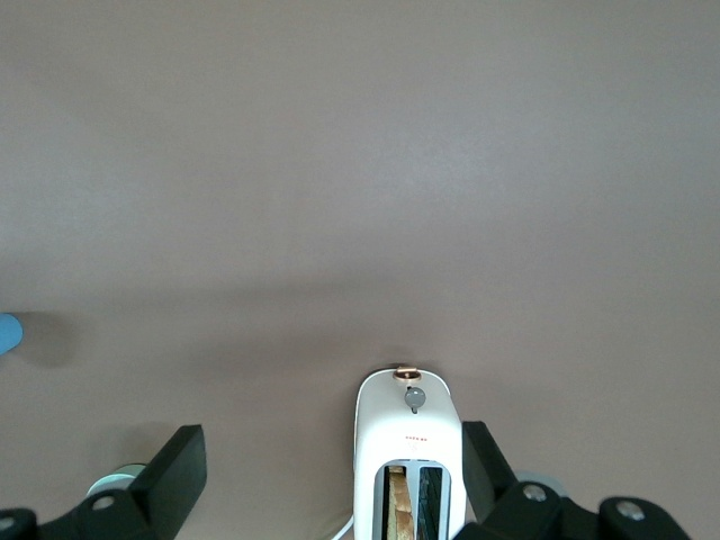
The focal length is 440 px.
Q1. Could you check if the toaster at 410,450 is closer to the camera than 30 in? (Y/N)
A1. Y.

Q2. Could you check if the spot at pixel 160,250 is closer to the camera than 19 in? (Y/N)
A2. N.

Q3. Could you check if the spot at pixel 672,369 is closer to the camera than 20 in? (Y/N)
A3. N.

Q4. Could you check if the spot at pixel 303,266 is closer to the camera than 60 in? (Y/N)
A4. Y.

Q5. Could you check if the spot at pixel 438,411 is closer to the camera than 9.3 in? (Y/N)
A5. N.

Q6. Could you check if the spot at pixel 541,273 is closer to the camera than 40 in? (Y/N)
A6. Y.

